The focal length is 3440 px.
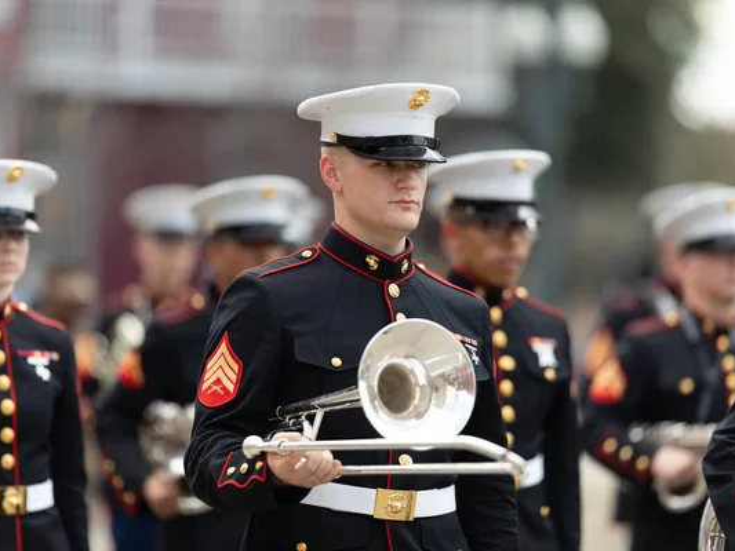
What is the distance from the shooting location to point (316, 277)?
372 inches

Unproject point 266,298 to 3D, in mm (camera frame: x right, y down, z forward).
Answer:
(-269, 61, 9195)

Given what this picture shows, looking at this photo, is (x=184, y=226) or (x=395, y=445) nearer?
(x=395, y=445)

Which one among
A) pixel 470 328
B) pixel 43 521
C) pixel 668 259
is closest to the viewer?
pixel 470 328

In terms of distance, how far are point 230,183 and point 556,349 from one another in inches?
113

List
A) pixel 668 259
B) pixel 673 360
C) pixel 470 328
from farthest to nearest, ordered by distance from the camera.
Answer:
pixel 668 259
pixel 673 360
pixel 470 328

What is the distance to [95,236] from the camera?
59584 mm

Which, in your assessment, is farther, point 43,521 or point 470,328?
point 43,521

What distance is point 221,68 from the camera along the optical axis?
6443 cm

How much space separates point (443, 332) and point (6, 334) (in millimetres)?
4342

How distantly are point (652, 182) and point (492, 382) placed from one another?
68156 millimetres

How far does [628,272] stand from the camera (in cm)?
4926

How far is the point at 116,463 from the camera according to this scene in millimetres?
15287

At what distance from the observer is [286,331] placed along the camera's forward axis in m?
9.15

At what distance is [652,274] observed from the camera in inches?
1453

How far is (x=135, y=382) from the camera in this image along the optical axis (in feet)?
50.0

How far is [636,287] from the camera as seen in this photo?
34.6 meters

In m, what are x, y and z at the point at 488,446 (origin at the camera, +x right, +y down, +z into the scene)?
(0.27, 0.38, 7.57)

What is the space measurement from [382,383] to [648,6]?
226 feet

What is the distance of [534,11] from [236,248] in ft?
151

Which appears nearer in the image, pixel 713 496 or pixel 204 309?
pixel 713 496

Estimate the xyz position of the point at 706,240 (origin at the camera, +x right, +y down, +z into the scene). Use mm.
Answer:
(1448, -150, 14691)

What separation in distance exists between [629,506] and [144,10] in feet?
156
